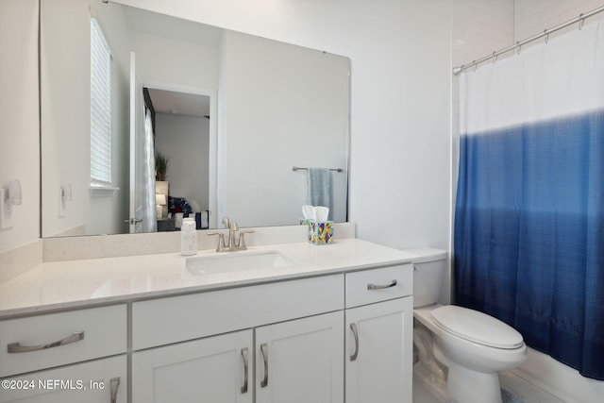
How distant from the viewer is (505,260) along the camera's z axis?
172cm

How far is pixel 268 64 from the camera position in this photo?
1.51 m

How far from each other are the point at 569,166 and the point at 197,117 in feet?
6.39

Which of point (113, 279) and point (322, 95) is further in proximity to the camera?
point (322, 95)

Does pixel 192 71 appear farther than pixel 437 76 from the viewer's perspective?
No

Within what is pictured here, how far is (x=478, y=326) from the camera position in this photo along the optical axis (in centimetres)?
140

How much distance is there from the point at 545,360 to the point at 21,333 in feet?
7.69

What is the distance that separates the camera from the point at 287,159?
1.57 metres

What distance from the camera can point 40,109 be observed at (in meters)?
1.05

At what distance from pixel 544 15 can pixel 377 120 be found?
64.3 inches

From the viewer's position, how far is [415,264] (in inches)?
67.5

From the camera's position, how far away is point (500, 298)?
1.74m

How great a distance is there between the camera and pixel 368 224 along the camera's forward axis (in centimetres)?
178

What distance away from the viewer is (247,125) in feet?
4.84

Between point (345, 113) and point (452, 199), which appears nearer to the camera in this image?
point (345, 113)

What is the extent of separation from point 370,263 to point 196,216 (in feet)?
2.87

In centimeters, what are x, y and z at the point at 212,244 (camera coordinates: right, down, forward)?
(-45, 22, 136)

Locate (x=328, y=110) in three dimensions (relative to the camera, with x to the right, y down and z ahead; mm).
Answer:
(166, -558, 1669)

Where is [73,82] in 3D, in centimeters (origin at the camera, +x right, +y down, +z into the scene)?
(-95, -50, 113)

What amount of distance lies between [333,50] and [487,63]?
1133mm

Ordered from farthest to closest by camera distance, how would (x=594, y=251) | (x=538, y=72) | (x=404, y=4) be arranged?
(x=404, y=4) → (x=538, y=72) → (x=594, y=251)

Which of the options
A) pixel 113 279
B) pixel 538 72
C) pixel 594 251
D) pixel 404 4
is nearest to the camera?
pixel 113 279

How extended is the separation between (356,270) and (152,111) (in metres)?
1.20
